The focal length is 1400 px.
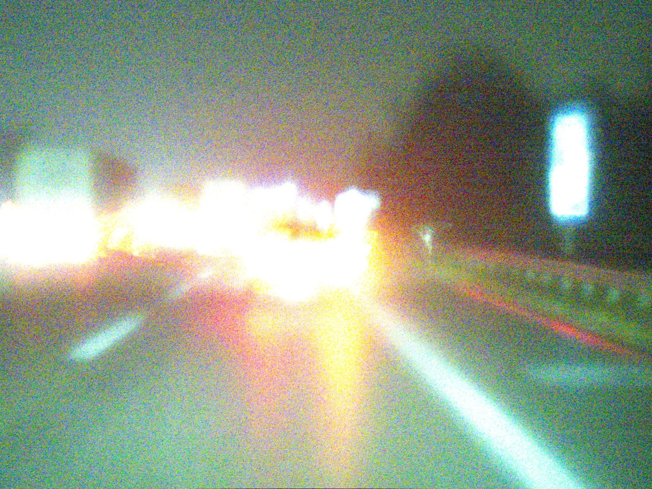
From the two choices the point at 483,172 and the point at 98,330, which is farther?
the point at 483,172

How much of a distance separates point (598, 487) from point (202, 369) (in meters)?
6.52

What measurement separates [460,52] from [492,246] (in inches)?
176

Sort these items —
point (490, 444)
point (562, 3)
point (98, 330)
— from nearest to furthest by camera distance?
point (490, 444) → point (98, 330) → point (562, 3)

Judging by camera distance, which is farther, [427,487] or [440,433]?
[440,433]

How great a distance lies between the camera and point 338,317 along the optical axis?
74.4ft

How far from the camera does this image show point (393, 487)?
319 inches

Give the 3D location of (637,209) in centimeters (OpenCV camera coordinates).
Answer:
(708, -79, 3181)

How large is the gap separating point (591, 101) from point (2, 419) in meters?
23.4

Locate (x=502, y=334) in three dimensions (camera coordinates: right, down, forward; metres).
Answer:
(4.04, 2.05, 32.07)

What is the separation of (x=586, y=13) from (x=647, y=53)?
1646 millimetres

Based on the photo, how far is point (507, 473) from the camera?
8.68 m

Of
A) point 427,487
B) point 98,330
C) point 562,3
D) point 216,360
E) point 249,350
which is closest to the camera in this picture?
point 427,487

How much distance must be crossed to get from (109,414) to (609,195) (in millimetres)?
22860

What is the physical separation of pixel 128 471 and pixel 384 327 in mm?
11941

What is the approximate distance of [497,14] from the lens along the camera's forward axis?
104ft

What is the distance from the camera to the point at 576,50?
31798 millimetres

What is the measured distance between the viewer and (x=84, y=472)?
332 inches

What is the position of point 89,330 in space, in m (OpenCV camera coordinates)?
(-3.07, 1.11, 18.04)

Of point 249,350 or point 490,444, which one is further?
point 249,350

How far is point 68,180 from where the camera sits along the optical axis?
46.8 m

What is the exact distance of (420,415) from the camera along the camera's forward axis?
10761 millimetres

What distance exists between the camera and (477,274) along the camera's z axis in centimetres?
3229
